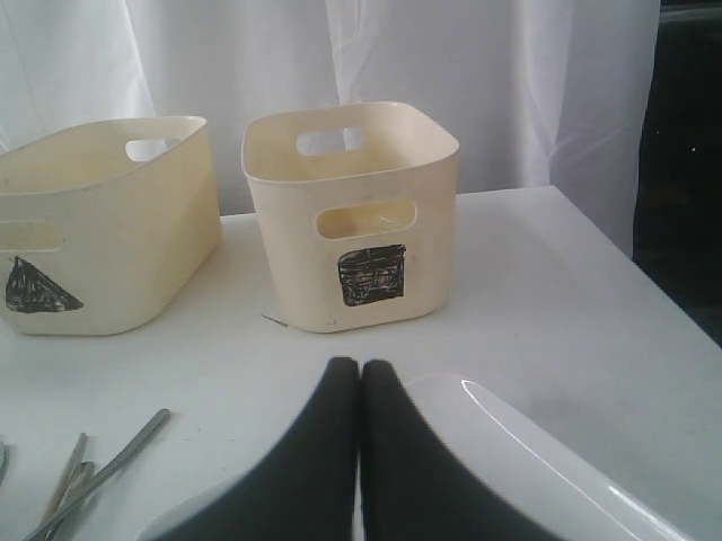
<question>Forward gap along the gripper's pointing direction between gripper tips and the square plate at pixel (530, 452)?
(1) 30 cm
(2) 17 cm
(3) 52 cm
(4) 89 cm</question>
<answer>2</answer>
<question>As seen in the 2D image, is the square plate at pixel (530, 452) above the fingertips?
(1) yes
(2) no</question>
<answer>2</answer>
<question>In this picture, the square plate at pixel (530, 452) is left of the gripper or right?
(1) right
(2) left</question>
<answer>1</answer>
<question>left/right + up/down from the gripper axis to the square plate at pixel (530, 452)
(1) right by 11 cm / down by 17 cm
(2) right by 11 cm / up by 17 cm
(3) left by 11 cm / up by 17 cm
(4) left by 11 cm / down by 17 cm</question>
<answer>1</answer>
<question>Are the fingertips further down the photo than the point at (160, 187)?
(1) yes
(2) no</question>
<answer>1</answer>
